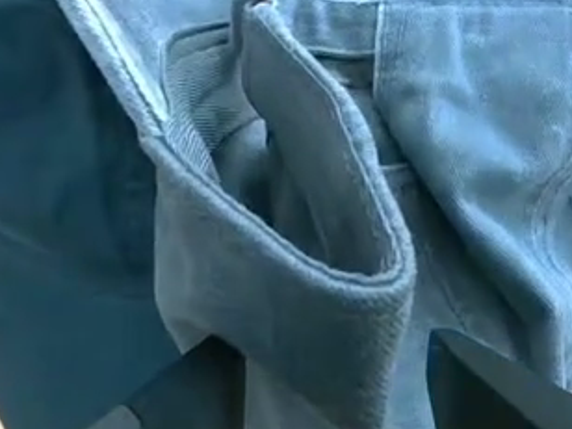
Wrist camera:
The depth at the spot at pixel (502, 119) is 17 centimetres.
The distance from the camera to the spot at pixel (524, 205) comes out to 17 centimetres.
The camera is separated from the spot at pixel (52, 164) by 17 centimetres.
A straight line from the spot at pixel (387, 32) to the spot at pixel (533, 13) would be 4 centimetres long.
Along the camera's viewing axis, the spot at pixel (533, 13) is 17 centimetres out.
